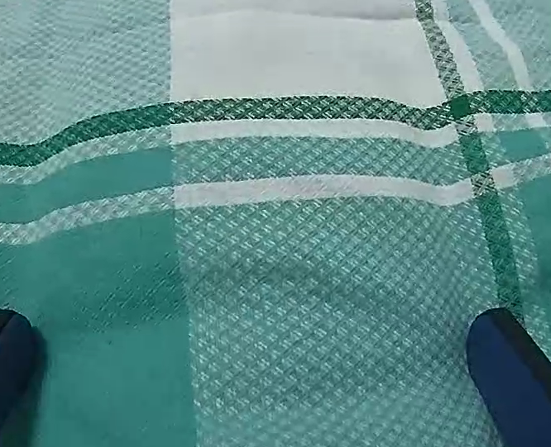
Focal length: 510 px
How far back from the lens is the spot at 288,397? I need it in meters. About 0.088 m
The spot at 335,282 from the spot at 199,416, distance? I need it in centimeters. About 3.6 cm
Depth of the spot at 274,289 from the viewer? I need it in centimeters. About 9.7 cm
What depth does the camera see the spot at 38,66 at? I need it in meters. About 0.134 m
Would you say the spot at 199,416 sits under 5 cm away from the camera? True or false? False
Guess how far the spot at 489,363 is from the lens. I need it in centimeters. About 8.8 cm
